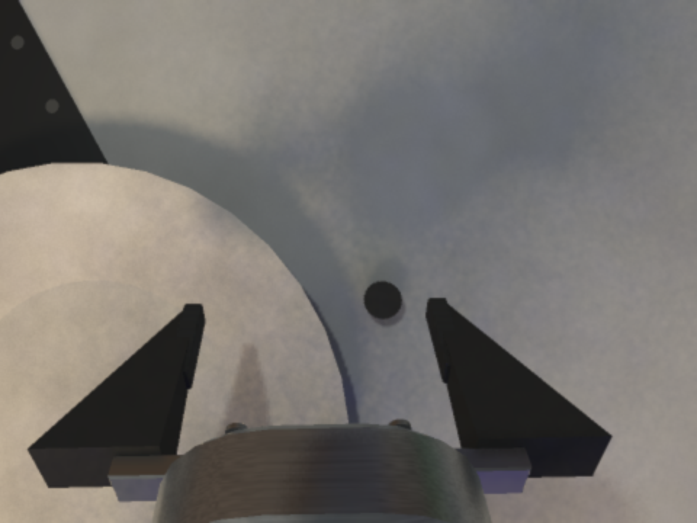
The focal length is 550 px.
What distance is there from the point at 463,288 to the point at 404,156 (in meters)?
0.060

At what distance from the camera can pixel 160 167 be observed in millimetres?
236

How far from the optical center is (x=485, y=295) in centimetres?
23.2

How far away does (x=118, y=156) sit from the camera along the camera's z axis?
0.237 meters

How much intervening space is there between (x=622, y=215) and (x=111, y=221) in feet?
0.680

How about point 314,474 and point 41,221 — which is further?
point 41,221

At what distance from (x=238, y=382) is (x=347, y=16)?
0.161 m

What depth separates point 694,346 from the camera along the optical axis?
23.0 centimetres

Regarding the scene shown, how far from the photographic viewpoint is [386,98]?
0.770ft

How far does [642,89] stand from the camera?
0.764ft

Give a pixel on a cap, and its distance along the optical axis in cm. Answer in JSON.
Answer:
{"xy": [382, 299], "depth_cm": 22.2}

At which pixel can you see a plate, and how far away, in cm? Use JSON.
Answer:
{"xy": [50, 329], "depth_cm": 23.1}

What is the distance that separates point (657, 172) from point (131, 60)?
22.5 cm

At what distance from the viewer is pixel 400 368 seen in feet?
0.763

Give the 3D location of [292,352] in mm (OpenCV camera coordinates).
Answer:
(-22, 35, 215)

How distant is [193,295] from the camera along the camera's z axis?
0.226 metres

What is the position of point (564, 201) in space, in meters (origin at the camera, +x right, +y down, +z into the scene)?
(0.087, -0.025, 0.233)
